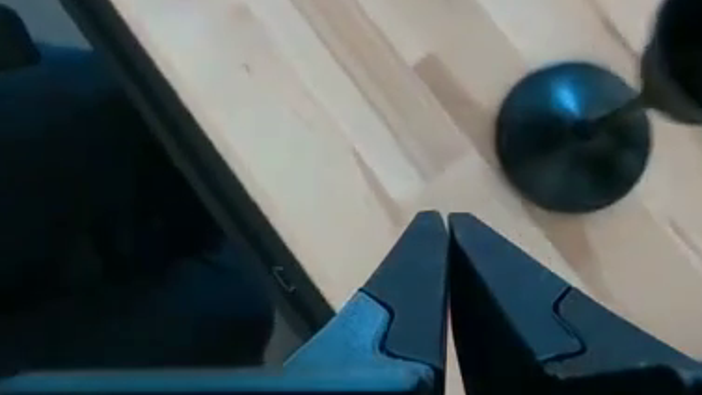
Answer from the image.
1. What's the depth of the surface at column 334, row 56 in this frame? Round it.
29 cm
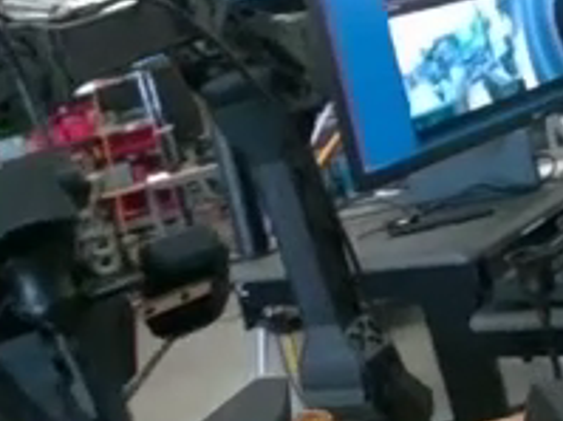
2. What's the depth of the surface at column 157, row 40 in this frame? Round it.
62 cm
